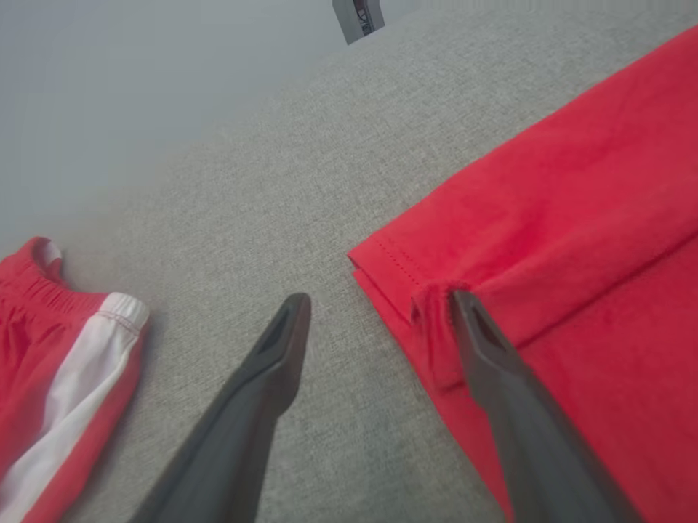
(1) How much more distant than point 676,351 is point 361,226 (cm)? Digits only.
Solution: 7.9
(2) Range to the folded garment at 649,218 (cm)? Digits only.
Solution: 10.8
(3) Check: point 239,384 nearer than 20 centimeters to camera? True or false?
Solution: True
